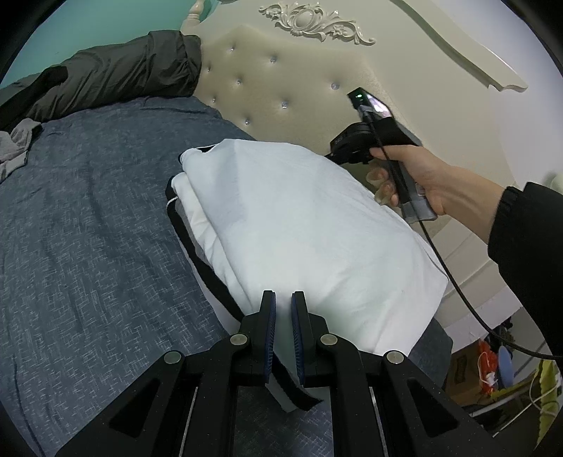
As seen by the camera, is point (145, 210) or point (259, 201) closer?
point (259, 201)

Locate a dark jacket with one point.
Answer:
[116, 69]

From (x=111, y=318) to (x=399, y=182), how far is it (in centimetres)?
38.3

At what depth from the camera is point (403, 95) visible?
286 mm

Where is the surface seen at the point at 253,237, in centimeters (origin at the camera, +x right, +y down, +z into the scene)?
(-2.0, -0.3, 15.1)

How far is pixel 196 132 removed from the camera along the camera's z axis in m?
0.494

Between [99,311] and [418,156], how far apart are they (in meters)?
0.407

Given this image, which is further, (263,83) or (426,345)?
(263,83)

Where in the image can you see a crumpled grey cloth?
(17, 147)

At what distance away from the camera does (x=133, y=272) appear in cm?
23.8

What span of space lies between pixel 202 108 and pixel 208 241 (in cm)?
60.4

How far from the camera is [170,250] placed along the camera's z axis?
0.915ft

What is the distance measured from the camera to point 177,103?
1.850 ft

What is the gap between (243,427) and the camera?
157mm

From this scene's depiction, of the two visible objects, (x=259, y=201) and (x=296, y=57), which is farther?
(x=296, y=57)

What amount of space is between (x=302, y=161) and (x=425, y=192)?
150mm

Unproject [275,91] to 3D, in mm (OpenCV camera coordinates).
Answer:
(-16, -363, 442)

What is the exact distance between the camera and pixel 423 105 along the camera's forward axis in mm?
271

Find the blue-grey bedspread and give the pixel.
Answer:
(88, 246)

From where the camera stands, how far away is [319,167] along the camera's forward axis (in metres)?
0.254
